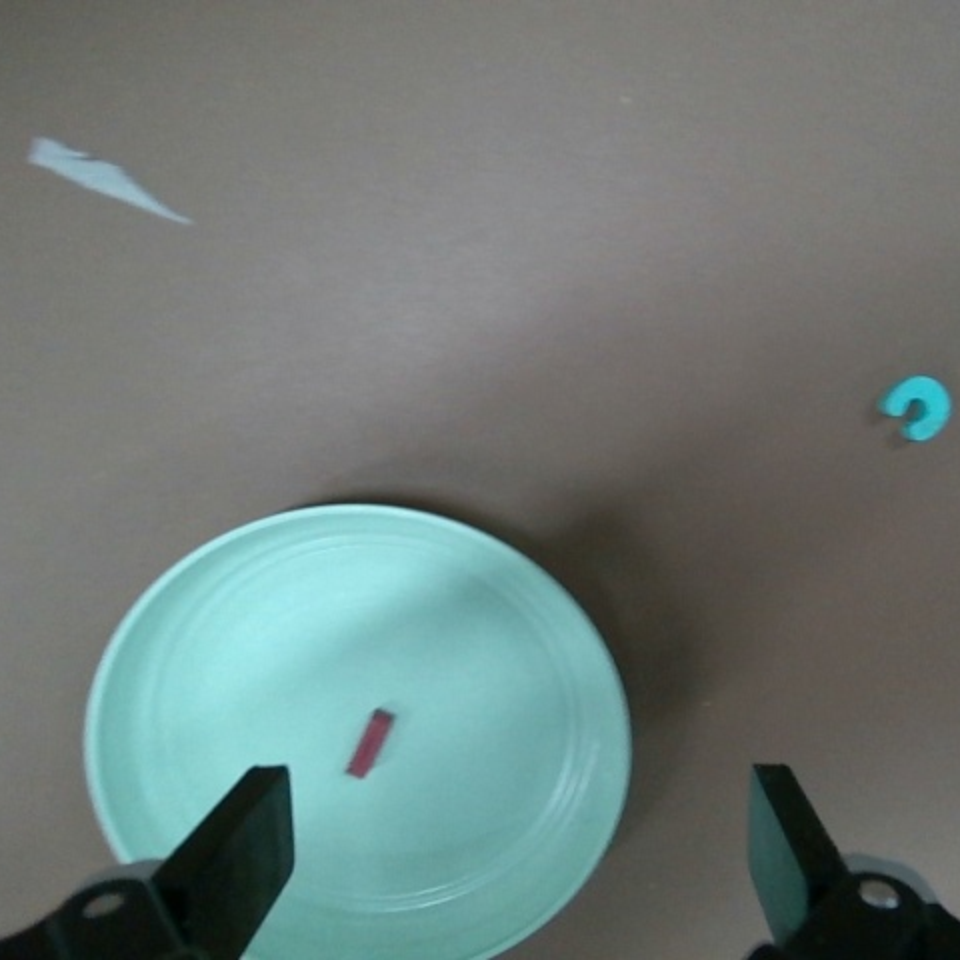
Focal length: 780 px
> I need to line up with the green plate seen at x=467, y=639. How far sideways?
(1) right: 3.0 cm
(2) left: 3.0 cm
2
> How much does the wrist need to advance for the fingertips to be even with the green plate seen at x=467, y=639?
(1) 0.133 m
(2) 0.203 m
1
